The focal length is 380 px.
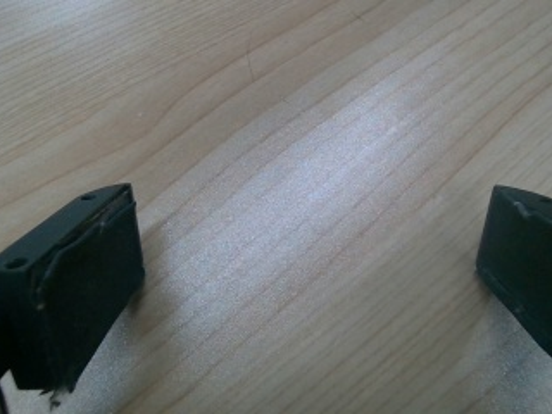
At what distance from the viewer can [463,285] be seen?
9.6cm

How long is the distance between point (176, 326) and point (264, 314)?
2.2 cm

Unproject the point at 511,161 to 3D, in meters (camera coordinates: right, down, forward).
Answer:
(0.071, -0.014, 0.110)

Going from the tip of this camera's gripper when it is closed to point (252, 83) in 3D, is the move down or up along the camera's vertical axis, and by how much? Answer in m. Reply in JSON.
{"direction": "up", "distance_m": 0.042}

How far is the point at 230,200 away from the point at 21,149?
0.215 feet

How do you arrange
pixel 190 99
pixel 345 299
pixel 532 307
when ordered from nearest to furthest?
pixel 532 307 → pixel 345 299 → pixel 190 99

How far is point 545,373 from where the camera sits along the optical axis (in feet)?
0.286

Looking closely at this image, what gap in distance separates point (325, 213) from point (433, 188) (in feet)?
0.108

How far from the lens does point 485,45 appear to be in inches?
5.09

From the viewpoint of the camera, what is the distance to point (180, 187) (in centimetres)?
10.8

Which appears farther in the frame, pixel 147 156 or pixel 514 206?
pixel 147 156

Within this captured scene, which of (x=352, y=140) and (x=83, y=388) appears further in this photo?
(x=352, y=140)

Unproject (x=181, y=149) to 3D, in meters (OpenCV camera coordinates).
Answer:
(-0.028, -0.017, 0.113)

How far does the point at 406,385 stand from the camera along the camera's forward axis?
0.086m

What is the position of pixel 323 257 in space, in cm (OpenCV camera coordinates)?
(1.3, 1.3, 9.9)

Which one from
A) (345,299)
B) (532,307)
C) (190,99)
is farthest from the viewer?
(190,99)

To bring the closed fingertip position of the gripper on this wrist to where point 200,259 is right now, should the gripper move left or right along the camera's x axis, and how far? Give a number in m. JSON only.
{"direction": "left", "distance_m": 0.033}

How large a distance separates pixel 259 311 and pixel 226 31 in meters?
0.097

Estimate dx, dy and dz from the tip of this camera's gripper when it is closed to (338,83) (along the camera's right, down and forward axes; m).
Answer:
(0.008, -0.043, 0.011)

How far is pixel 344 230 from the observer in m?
0.102

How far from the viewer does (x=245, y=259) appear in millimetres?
99

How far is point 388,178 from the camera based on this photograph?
108 mm

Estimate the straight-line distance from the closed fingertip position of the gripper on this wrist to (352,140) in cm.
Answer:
2.5

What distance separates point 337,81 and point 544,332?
0.090m

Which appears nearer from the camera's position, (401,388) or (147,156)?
(401,388)

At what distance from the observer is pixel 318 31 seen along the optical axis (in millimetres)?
132
